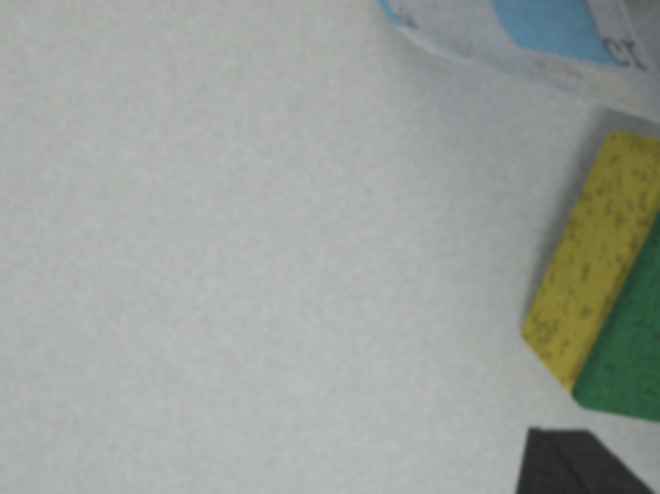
Question: Compare point [25, 416] with point [317, 17]: which one is closer to the camera?
1. point [317, 17]
2. point [25, 416]
Answer: 1

Question: What is the distance between point [154, 371] and point [317, 17], measured point to point?
1. 11.6 cm
2. 41.7 cm
3. 22.0 cm
Answer: 1

Question: Length of the straight line joining point [11, 195] and point [25, 416]?
1. 14.4 cm
2. 7.6 cm
Answer: 2

Question: Checking: how far is point [592, 234] from my camera right now?
1. 19.1 cm
2. 27.7 cm
Answer: 1

